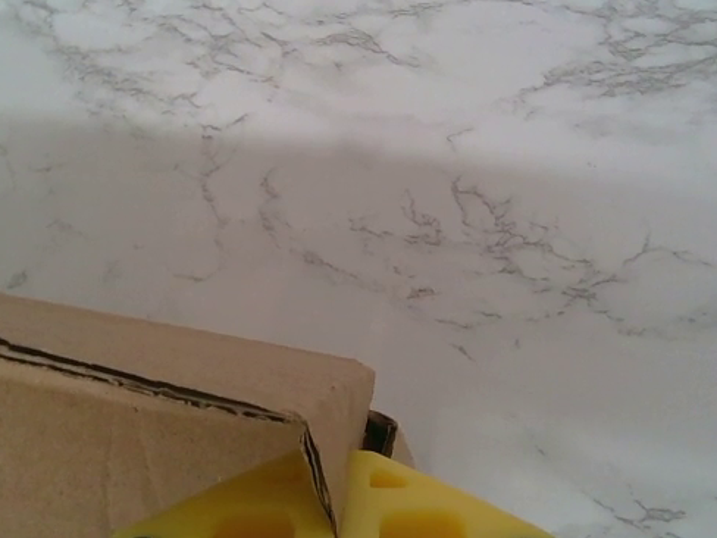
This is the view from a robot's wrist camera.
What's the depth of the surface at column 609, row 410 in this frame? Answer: 24.8cm
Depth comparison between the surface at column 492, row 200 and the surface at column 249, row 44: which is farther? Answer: the surface at column 249, row 44
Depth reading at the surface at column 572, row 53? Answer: 31.2cm
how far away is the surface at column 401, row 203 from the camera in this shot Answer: 29.6cm
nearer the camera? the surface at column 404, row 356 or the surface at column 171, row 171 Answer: the surface at column 404, row 356
